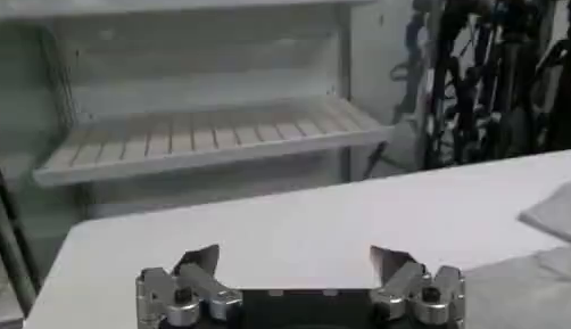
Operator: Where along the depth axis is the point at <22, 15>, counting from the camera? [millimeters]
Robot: Close to 732mm.
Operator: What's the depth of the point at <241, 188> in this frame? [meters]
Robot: About 1.355m.
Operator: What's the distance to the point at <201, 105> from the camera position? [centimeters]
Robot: 124.0cm or so.
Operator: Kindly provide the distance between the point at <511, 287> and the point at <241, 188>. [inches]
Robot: That's roughly 40.9in.
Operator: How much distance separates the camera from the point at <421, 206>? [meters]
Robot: 0.542m, roughly.
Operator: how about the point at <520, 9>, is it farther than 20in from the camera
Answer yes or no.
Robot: Yes
